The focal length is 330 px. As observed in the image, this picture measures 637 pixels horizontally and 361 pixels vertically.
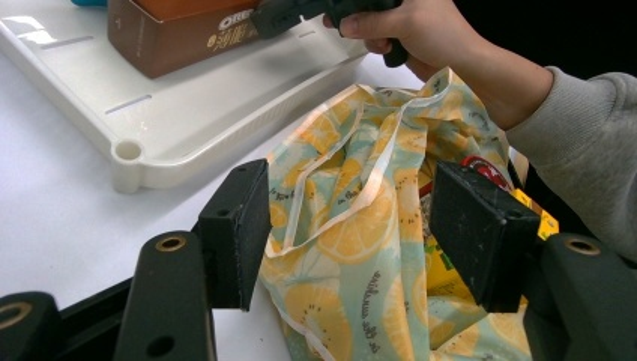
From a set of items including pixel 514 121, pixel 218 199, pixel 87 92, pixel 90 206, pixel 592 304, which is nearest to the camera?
pixel 592 304

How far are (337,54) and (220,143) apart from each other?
23.9 cm

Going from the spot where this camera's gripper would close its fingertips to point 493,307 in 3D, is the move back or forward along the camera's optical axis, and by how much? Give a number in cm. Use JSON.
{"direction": "back", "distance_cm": 3.2}

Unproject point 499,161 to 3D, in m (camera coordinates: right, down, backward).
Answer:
(0.189, -0.020, -0.338)

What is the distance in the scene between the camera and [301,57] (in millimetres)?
358

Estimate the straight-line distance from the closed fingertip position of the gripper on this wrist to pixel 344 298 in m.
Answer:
0.072

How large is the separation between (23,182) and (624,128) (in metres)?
0.446

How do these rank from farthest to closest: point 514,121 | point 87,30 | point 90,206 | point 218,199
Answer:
point 514,121, point 87,30, point 90,206, point 218,199

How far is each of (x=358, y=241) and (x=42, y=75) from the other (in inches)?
7.69

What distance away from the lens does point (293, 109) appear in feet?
1.017

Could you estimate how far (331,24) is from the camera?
11.72 inches

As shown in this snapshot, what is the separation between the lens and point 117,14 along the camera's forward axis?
0.735 ft

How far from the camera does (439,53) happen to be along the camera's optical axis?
287 mm

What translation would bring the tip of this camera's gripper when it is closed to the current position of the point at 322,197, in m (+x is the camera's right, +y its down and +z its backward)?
(-0.007, 0.010, -0.109)

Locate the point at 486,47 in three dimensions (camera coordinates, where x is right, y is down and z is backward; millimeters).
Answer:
(147, -117, -285)

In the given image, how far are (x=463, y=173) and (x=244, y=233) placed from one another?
0.063m

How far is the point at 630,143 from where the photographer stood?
0.283 metres

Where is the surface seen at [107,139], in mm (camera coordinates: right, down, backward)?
(-116, -23, -178)

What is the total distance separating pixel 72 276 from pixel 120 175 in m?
0.058

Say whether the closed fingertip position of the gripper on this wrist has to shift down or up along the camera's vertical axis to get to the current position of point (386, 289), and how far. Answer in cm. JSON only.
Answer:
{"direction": "down", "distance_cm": 4.8}

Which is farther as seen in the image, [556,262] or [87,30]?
[87,30]

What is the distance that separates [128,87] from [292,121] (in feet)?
0.438

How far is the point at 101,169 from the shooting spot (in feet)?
0.670

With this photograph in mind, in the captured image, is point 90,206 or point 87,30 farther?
point 87,30

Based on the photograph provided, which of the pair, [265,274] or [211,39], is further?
[211,39]

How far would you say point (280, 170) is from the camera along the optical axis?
0.823ft

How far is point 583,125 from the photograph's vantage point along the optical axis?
0.948 ft
